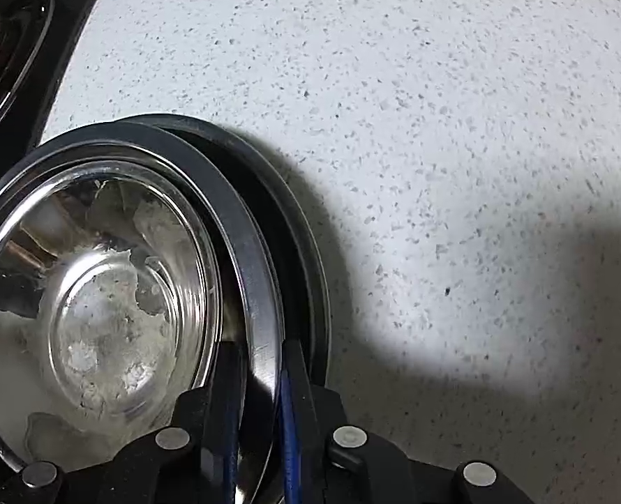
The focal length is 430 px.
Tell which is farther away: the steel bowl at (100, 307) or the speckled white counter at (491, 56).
The steel bowl lies farther out.

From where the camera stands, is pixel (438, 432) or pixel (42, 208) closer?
Pixel (438, 432) is closer.

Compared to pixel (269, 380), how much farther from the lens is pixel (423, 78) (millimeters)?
42 millimeters more distance.

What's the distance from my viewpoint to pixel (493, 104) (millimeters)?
Roughly 140 millimeters.

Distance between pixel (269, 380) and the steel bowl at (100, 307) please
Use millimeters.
Looks like 98 millimeters.

